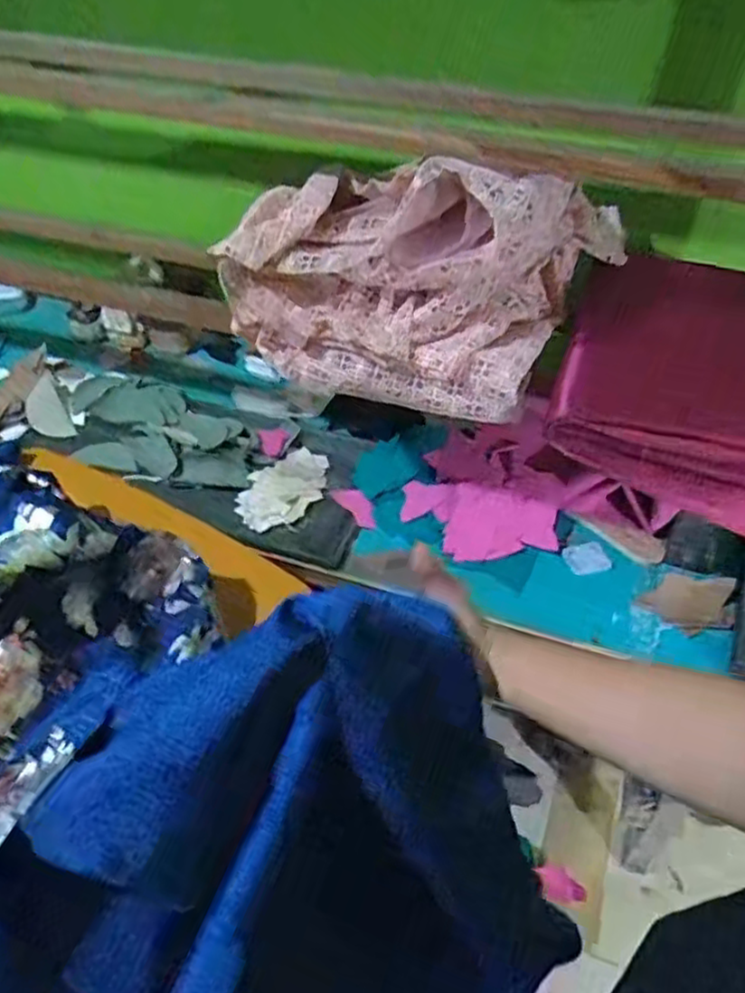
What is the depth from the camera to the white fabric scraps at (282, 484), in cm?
98.3
